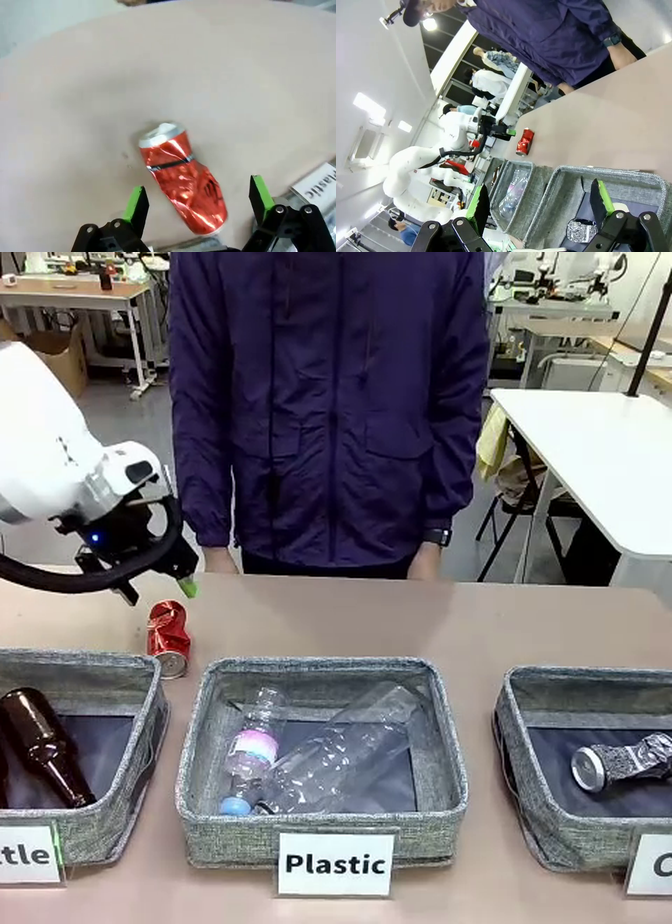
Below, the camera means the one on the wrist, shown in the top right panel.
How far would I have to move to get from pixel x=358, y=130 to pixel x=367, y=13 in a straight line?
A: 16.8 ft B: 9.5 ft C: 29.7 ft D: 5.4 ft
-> D
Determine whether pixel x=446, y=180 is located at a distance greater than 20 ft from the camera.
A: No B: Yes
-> A
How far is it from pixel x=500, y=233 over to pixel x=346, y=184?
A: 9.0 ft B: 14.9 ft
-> A
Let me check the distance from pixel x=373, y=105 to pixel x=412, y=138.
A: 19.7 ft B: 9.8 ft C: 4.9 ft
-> B
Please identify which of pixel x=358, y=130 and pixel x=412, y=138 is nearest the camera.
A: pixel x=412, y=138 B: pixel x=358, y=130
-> B
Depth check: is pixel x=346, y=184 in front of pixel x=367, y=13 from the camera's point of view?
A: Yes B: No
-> B
